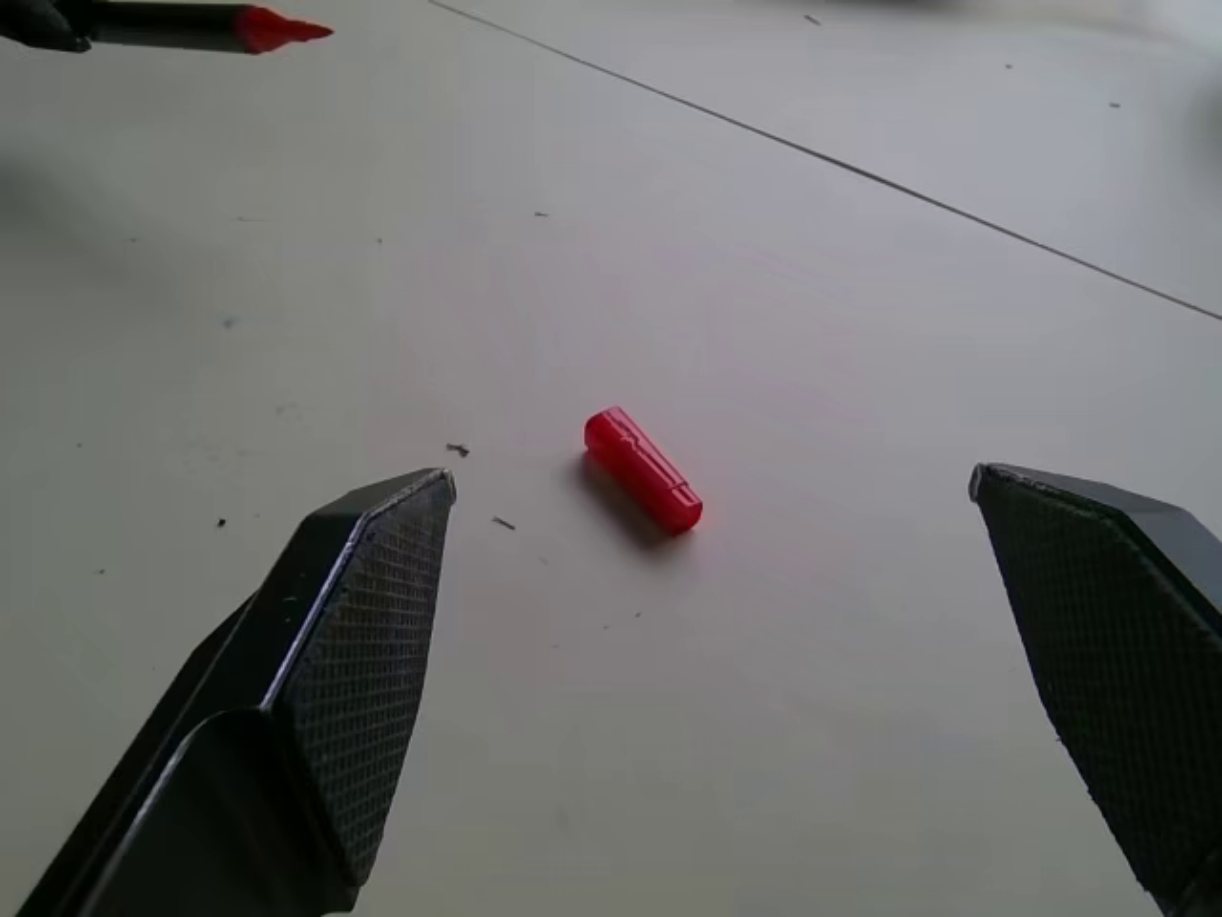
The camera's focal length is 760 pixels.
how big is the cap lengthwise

3.5 centimetres

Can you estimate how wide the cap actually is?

1.2 centimetres

